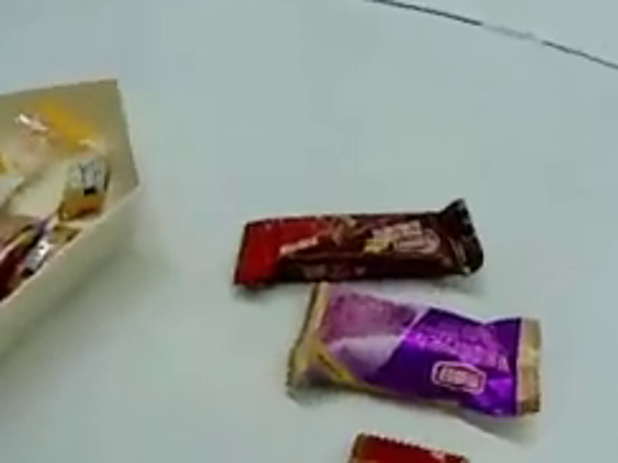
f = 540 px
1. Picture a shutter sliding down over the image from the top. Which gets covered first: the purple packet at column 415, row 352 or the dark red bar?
the dark red bar
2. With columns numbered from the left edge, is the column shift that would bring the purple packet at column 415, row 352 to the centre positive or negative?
negative
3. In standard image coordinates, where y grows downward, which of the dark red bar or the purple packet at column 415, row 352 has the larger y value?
the purple packet
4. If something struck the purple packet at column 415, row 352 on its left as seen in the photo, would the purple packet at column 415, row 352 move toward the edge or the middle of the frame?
the edge
